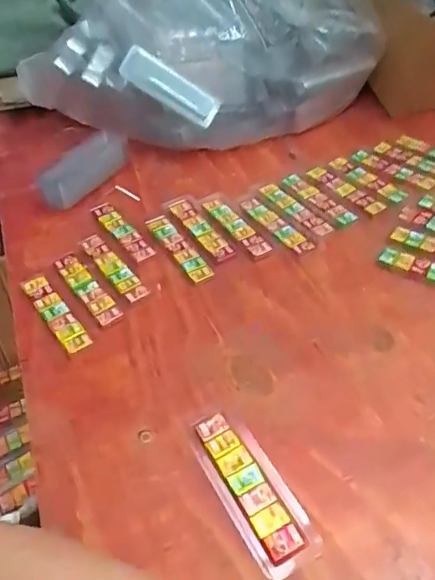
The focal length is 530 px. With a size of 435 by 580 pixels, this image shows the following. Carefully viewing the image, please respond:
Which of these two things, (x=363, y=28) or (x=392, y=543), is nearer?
(x=392, y=543)

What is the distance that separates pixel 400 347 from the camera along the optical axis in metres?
0.504

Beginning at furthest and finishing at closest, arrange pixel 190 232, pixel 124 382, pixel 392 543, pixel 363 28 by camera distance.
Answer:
1. pixel 363 28
2. pixel 190 232
3. pixel 124 382
4. pixel 392 543

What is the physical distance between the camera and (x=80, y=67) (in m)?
0.745

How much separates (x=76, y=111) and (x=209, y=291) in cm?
47.0

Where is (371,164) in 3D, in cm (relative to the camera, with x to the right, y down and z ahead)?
(20.9, -17.1, 70.4)

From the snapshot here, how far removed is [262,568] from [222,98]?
22.77 inches

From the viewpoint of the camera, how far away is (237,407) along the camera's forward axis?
45.7 cm

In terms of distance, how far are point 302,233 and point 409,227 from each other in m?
0.127

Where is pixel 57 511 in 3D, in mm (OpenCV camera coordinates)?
(-121, 167, 410)

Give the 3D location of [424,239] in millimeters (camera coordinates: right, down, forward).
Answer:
(236, -58, 595)

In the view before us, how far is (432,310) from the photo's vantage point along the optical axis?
0.529m

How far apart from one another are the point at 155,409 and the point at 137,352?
2.52 inches

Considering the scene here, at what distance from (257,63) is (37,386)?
0.505 meters

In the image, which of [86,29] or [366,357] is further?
[86,29]

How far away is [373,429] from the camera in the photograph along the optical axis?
0.443 metres

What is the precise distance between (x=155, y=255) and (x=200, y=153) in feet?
0.750

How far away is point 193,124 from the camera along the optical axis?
0.721 metres

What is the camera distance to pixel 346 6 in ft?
2.630

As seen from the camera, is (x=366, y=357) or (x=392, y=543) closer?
(x=392, y=543)

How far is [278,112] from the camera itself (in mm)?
744

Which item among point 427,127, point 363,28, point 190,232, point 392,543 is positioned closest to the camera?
point 392,543

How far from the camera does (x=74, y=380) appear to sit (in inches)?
19.18
